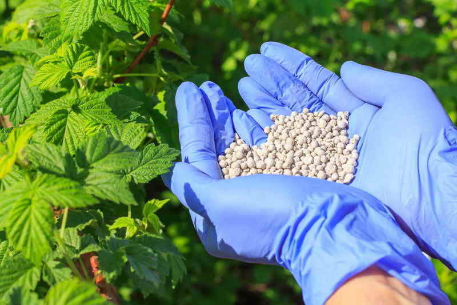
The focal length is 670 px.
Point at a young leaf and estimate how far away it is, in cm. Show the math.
Location: (31, 228)
Opposite edges: (27, 198), (35, 263)
Span in the image = sqrt((35 - 27)^2 + (263 - 198)^2) = 65 px
True span ≈ 4.9 cm
Depth = focal length * true span / span in the image = 670 * 4.9 / 65 = 50.5 cm
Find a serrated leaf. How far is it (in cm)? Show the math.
Location: (61, 191)
Opposite edges: (32, 183), (97, 202)
Span in the image = sqrt((97 - 32)^2 + (202 - 183)^2) = 68 px
True span ≈ 5.1 cm
Depth = focal length * true span / span in the image = 670 * 5.1 / 68 = 50.2 cm
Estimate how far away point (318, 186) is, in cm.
63.4
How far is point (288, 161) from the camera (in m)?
0.723
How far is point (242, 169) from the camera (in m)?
0.711
